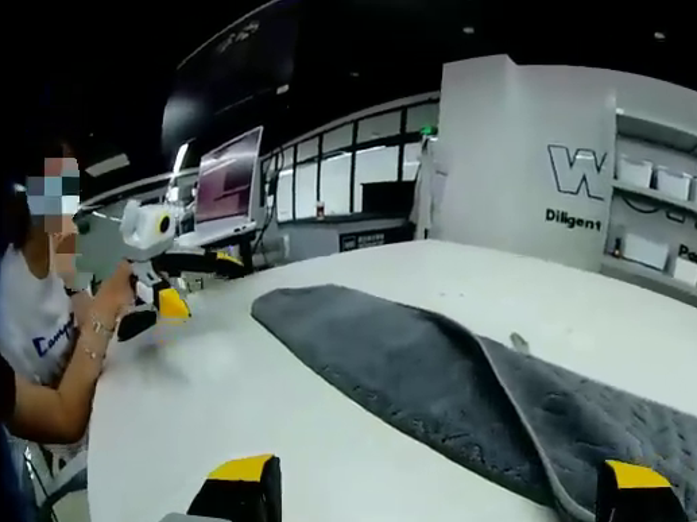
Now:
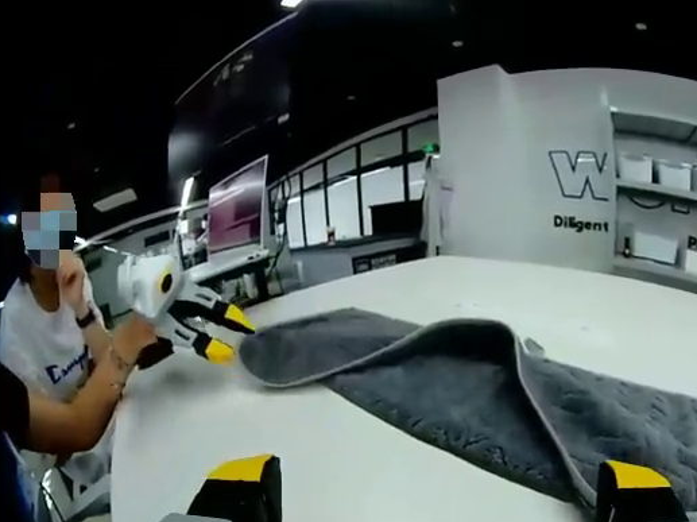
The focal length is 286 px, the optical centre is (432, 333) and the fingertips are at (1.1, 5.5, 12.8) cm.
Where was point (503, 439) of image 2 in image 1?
[482, 436]
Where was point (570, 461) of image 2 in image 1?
[549, 465]
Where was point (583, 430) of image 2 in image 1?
[563, 434]
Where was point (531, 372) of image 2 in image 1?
[513, 370]
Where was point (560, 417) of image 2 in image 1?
[540, 418]
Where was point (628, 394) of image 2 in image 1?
[611, 400]
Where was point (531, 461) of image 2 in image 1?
[510, 462]
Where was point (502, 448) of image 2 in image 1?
[480, 446]
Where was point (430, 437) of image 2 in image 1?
[409, 428]
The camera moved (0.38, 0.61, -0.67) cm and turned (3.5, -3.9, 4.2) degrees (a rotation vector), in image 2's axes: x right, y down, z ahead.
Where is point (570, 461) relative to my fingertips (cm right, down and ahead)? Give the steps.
Same point in image 1: (549, 465)
Lens distortion: too large to triangulate
Estimated depth ~ 15.4 cm
Right of the camera ~ 8.9 cm
Down from the camera ~ 8.2 cm
Offset = (right, down, depth) - fingertips = (8.9, 8.2, 15.4) - (1.1, 5.5, 12.8) = (7.8, 2.7, 2.6) cm
Between the fingers? no
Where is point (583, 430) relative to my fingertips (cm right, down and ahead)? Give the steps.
Same point in image 1: (563, 434)
Lens distortion: too large to triangulate
Estimated depth ~ 18.1 cm
Right of the camera ~ 11.1 cm
Down from the camera ~ 7.2 cm
Offset = (right, down, depth) - fingertips = (11.1, 7.2, 18.1) - (1.1, 5.5, 12.8) = (10.0, 1.7, 5.3) cm
Between the fingers? no
